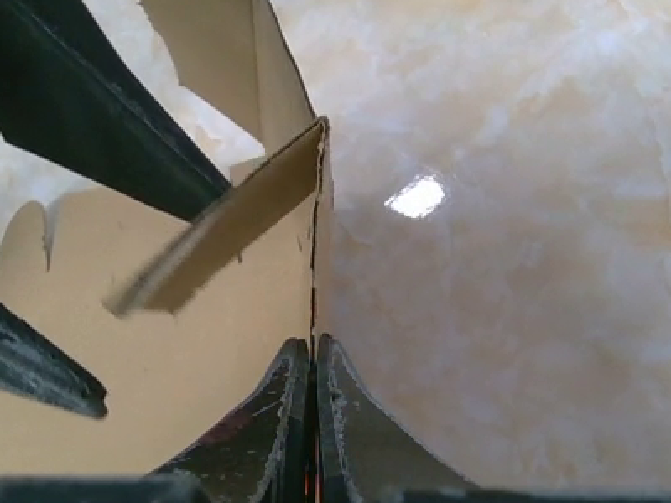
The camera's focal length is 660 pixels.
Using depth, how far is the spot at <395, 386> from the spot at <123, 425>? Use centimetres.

19.2 cm or so.

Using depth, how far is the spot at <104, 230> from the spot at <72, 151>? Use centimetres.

34.9 cm or so.

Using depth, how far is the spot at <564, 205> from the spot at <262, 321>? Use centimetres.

19.2 cm or so.

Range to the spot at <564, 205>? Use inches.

It's roughly 13.9 in from the lens.

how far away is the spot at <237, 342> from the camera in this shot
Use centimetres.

About 42.0 cm from the camera.

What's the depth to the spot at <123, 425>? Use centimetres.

Its depth is about 43.7 cm.

